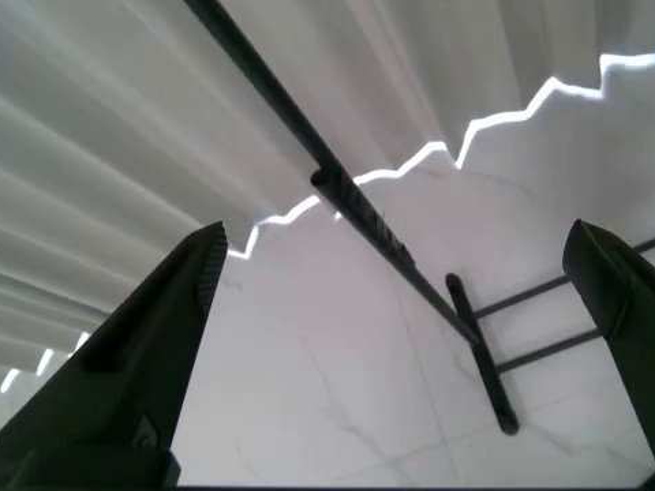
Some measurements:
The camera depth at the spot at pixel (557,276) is 102cm.
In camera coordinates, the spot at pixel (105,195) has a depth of 124cm.
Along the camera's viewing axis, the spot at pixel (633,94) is 114cm out.
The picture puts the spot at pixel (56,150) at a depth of 110cm.
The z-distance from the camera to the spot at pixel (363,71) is 111cm.
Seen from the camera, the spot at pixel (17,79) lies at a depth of 95cm.
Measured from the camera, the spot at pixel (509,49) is 113cm away.
